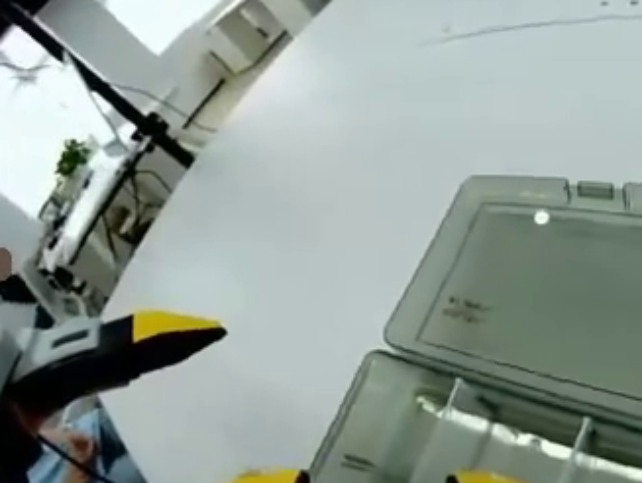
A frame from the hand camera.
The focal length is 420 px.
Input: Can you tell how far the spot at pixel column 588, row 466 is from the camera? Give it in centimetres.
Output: 13.1 centimetres from the camera.
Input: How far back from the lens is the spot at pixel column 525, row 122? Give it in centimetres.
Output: The spot at pixel column 525, row 122 sits about 27.7 centimetres away.
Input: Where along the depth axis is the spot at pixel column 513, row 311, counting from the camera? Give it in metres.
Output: Somewhere near 0.176 metres.
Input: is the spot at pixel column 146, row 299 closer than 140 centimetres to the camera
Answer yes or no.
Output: yes
